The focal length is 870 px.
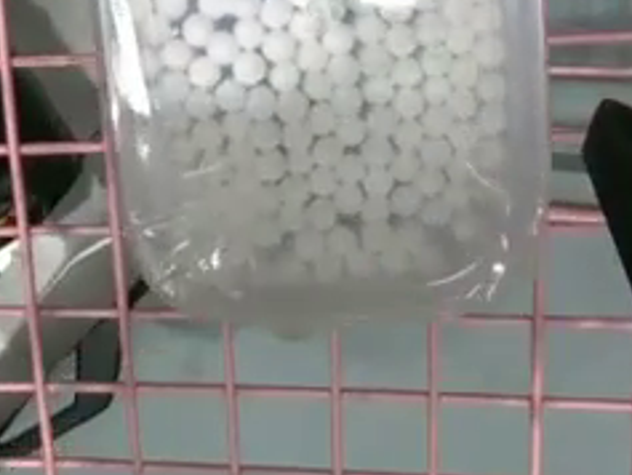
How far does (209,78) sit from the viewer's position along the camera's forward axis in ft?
0.416

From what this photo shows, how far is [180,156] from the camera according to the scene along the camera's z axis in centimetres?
13.1

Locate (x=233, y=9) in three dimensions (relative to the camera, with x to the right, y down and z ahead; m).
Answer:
(-0.012, -0.033, 0.124)

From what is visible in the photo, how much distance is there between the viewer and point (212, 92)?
12.8cm

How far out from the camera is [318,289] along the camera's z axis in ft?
0.458

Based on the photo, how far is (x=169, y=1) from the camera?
4.85 inches

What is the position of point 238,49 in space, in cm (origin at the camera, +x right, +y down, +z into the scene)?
(-1.1, -2.7, 12.5)

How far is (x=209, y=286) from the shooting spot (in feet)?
0.453

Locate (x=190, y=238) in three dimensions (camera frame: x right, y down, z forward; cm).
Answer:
(-2.0, 0.0, 13.6)

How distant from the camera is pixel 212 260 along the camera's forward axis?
0.138 meters

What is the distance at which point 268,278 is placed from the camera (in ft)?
0.457

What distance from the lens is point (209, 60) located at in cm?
12.6
